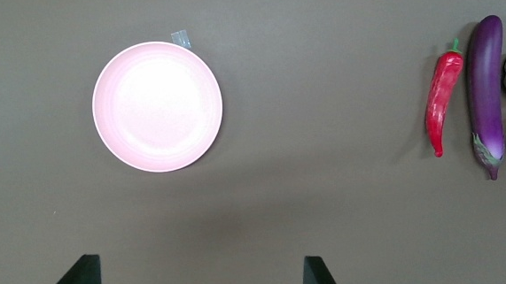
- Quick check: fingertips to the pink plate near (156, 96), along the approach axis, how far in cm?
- Depth-wise, along the approach, the pink plate lies in front of the fingers by 37.7 centimeters.
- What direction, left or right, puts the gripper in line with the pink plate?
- To reach the pink plate, the hand has to go left.
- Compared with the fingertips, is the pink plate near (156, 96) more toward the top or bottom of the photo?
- The pink plate near (156, 96) is closer to the top edge than the fingertips.
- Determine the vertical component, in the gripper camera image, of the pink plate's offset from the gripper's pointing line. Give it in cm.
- Looking through the wrist camera, the vertical separation between the gripper's forward line and the pink plate is 8.7 centimeters up.
